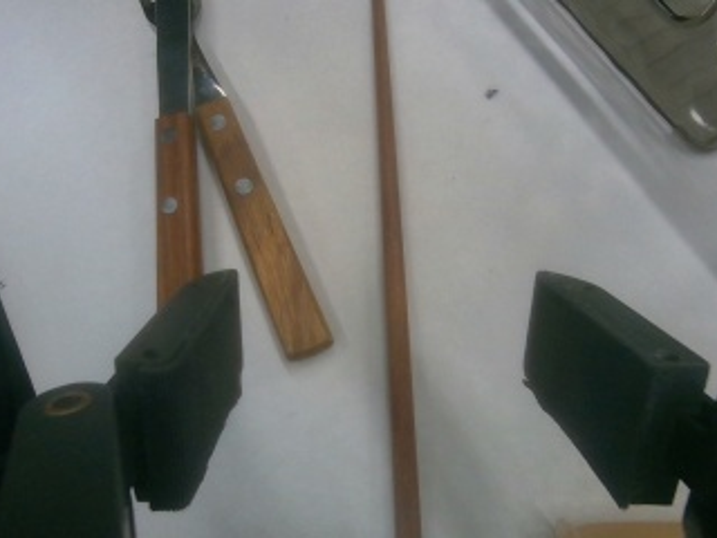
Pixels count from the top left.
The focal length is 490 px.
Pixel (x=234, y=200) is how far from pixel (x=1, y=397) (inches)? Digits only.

4.6

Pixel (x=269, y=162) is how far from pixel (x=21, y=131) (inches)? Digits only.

3.9

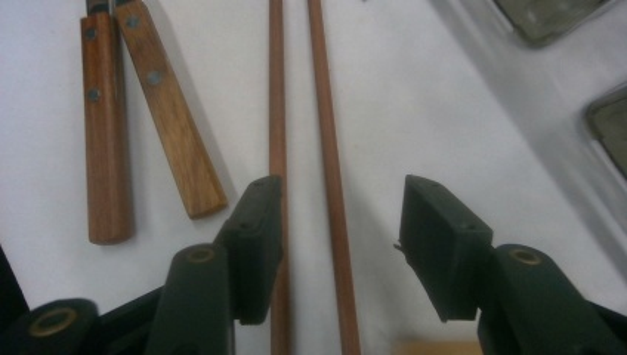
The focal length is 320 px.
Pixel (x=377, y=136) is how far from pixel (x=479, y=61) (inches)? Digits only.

2.3

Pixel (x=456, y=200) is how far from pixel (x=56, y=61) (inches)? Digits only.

7.0

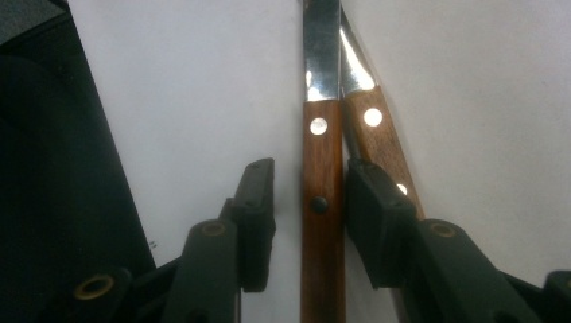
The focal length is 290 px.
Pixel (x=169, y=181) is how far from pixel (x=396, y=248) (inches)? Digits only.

3.5

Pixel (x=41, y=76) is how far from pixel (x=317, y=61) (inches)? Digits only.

7.1

